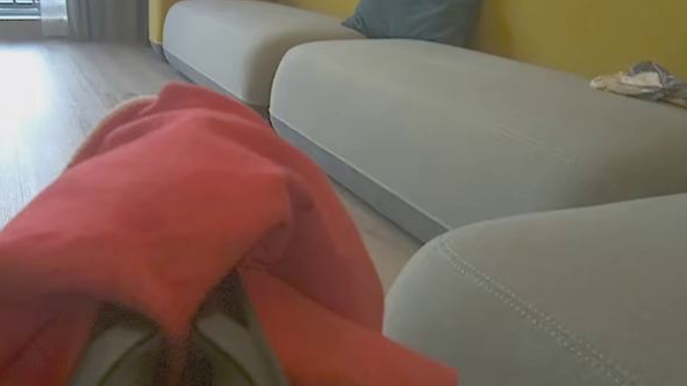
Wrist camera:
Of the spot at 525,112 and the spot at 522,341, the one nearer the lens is the spot at 522,341.
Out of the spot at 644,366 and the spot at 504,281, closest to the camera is the spot at 644,366.
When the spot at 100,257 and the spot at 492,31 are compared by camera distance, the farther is the spot at 492,31.
